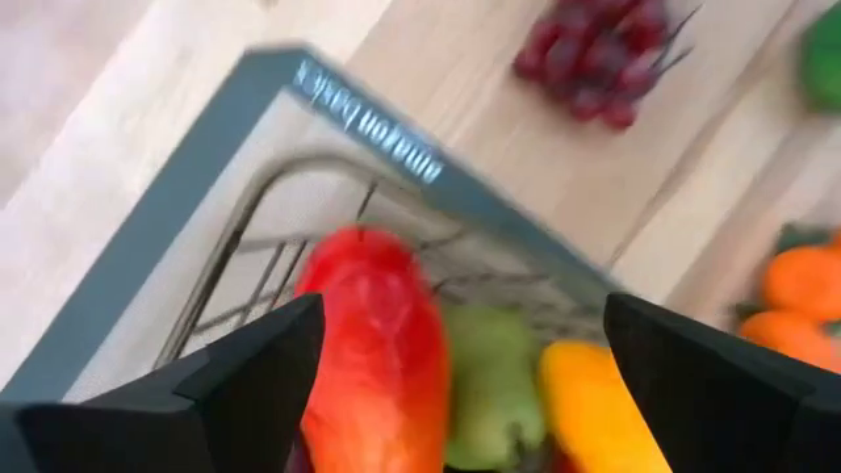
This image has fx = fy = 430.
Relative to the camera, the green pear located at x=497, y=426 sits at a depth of 16 centimeters.
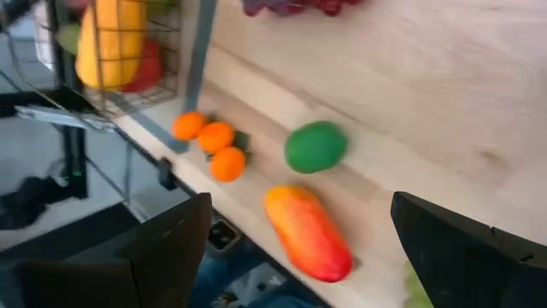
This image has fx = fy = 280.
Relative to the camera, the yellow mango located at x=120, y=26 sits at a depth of 28 centimeters.
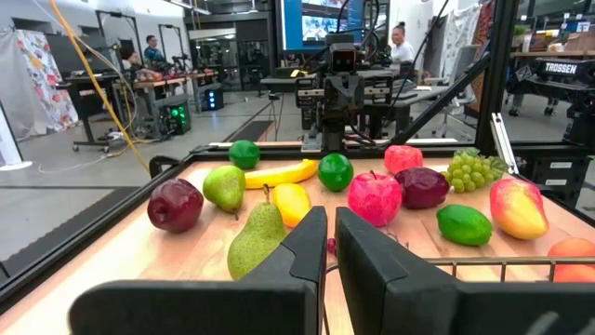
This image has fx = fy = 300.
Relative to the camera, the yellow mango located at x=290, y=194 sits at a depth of 45 centimeters.
